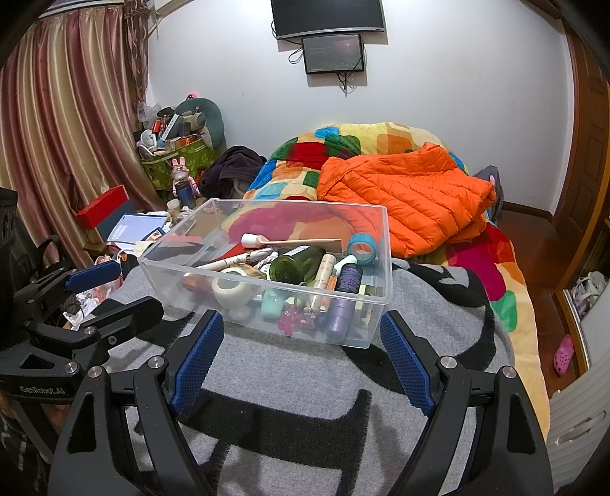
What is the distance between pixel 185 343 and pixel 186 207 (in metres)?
1.135

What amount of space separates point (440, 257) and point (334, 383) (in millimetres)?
431

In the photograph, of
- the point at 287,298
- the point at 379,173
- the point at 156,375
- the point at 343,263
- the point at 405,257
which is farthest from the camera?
the point at 379,173

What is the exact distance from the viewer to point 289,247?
1.083ft

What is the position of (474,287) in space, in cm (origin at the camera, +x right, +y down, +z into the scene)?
(23.1, 4.5, 24.5)

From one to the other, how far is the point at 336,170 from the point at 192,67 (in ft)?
5.994

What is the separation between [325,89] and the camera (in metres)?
1.368

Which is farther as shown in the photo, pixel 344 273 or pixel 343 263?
pixel 343 263

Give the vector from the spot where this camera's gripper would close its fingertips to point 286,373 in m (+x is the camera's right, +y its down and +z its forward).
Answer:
(-0.013, 0.069, 0.059)

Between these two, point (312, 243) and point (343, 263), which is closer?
point (343, 263)

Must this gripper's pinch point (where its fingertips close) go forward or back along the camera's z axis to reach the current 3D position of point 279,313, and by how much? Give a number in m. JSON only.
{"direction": "forward", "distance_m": 0.071}

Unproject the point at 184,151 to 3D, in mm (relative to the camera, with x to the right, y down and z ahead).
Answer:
(-849, -752, 1479)

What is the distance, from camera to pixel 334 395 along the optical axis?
0.168 m

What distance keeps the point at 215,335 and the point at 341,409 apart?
125 millimetres

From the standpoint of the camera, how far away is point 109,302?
260 mm

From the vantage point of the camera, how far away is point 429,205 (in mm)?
440

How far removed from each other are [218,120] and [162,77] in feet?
2.813

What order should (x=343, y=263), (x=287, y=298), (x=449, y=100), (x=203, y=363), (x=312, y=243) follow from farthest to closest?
(x=449, y=100) > (x=312, y=243) > (x=343, y=263) > (x=287, y=298) > (x=203, y=363)

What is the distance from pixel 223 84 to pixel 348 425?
208.8cm

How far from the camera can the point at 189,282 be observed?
214mm

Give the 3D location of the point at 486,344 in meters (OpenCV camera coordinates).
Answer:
(0.193, 0.094, 0.172)

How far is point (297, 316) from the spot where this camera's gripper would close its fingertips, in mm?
67

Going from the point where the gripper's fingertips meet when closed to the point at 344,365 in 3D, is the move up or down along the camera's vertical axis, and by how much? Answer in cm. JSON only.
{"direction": "down", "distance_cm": 6.3}

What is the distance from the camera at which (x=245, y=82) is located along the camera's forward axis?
4.710 feet

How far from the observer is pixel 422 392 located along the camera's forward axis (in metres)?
0.063

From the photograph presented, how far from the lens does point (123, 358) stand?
0.635 ft

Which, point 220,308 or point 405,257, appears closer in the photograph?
point 220,308
